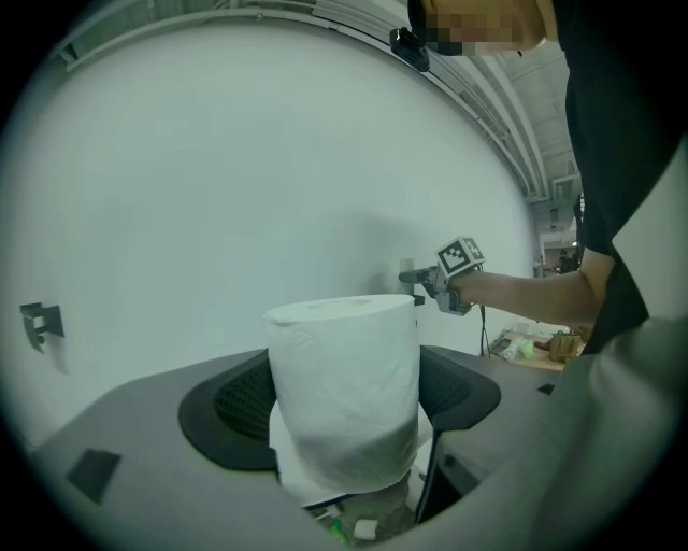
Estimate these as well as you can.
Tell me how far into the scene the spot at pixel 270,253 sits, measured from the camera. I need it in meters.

Approx. 0.349 meters

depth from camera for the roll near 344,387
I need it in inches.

Approx. 2.2 inches

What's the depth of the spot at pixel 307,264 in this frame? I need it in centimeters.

Approx. 38.5 centimeters

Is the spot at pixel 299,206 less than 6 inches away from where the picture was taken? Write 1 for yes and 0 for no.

0

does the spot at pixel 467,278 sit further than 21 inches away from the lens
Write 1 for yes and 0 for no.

0

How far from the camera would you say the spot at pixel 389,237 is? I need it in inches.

Approx. 19.0 inches

